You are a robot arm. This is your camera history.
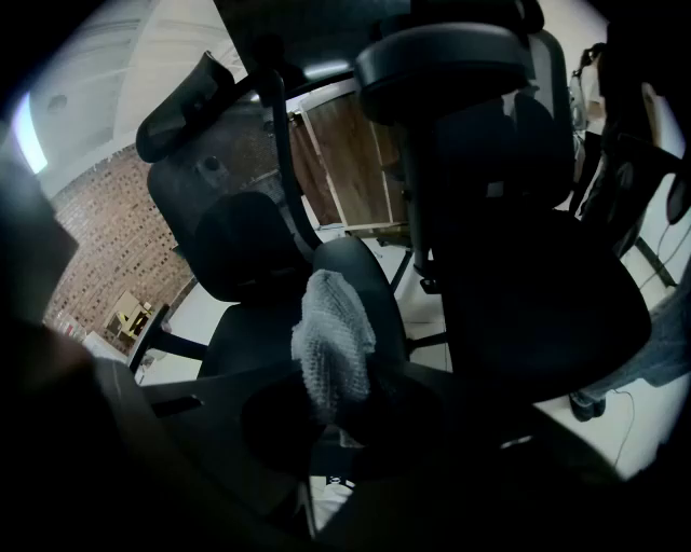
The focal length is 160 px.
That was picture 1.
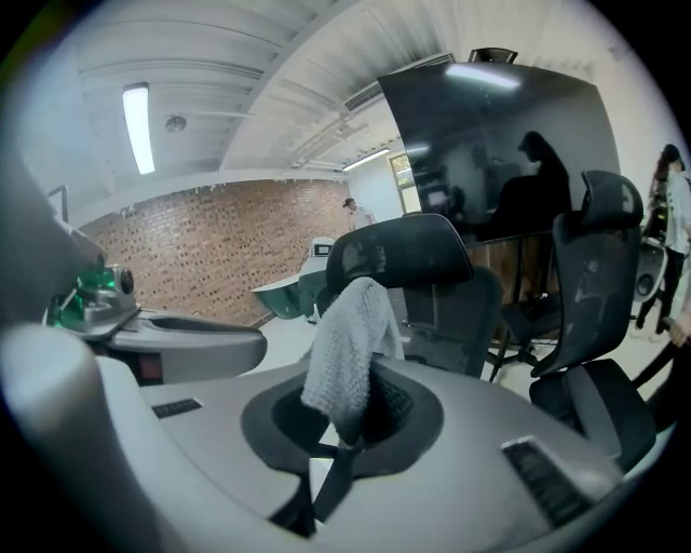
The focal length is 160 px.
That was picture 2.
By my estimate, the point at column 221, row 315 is 147 centimeters from the camera.
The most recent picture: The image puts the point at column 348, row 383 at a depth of 8 centimeters.
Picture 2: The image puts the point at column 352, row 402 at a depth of 8 centimeters.
